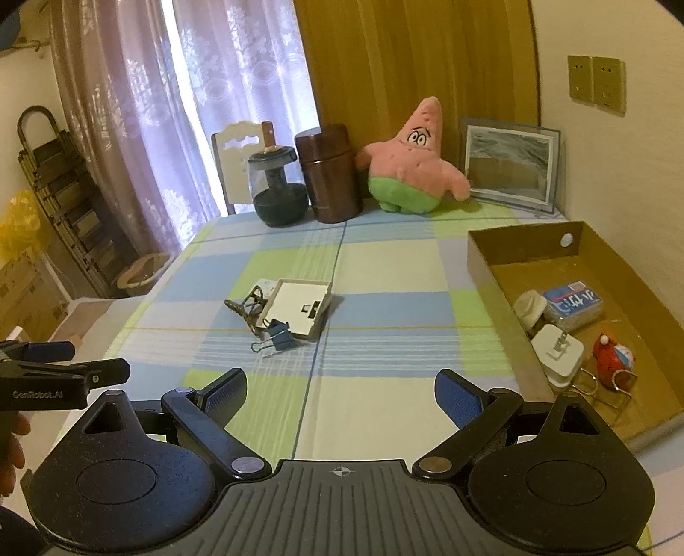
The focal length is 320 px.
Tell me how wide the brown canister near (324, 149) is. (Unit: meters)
Something like 0.104 metres.
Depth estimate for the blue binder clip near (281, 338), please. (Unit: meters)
Its depth is about 0.390 metres.
